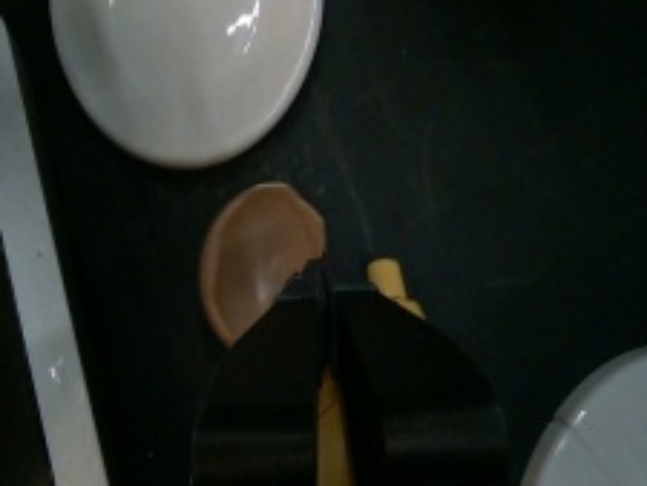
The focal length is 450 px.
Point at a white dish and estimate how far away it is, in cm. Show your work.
Pixel: (188, 1)
Opposite edges: (50, 12), (320, 12)
Size in the image = 320 - 50 = 270 px
Real size ≈ 9.7 cm
Distance = focal length × real size / size in the image = 450 × 9.7 / 270 = 16.2 cm
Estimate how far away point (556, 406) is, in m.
0.164
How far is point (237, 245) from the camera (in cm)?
14.8
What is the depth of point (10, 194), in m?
0.134
